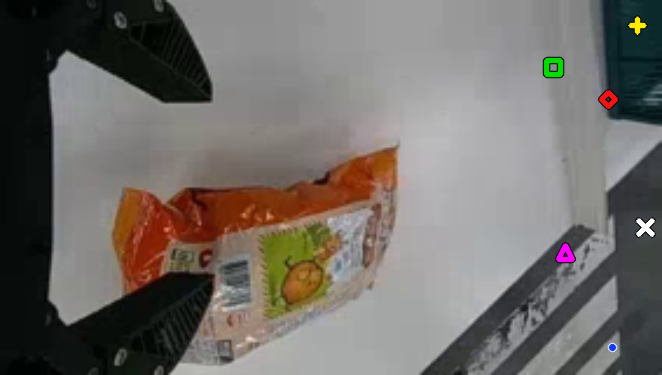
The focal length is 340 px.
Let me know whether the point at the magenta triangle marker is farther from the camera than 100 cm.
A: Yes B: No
A
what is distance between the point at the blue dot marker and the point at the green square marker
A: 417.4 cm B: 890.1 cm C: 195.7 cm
A
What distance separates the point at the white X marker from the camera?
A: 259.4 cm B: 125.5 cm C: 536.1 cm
A
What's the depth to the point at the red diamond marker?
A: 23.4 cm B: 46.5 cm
B
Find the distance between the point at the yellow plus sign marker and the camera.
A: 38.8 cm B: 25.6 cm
A
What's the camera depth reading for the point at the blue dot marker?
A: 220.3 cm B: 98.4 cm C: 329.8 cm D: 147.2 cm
C
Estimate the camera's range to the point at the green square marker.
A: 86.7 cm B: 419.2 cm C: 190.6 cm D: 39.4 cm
D
